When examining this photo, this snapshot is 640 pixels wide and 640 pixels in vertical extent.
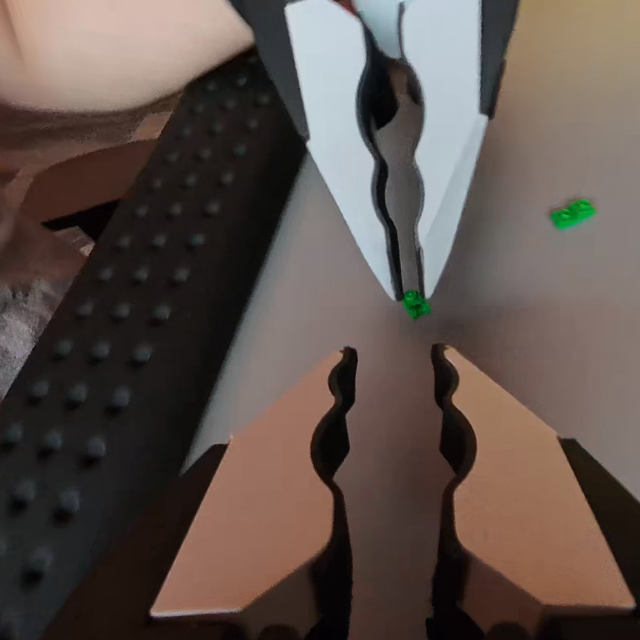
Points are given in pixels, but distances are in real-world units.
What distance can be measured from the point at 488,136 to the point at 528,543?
9.01 inches

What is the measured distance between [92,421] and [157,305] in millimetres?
58

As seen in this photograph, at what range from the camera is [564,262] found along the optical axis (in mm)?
180

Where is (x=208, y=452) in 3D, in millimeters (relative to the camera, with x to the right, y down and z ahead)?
(-22, 29, 95)

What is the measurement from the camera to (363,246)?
0.580 ft

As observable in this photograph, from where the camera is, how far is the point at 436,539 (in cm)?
13.8

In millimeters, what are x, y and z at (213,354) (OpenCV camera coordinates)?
(-45, 19, 216)

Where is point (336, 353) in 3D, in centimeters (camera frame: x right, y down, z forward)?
(0.6, 1.1, 12.8)

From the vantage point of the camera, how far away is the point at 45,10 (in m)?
0.336

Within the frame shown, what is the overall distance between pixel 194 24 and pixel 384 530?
29.8cm

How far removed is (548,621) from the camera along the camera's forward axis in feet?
0.169

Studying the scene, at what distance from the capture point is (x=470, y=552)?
0.063m

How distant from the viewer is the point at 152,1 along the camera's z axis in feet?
1.007

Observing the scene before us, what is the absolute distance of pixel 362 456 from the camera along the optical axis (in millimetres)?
166

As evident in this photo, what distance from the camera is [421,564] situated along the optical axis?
0.444 ft

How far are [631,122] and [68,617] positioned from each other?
0.896 ft
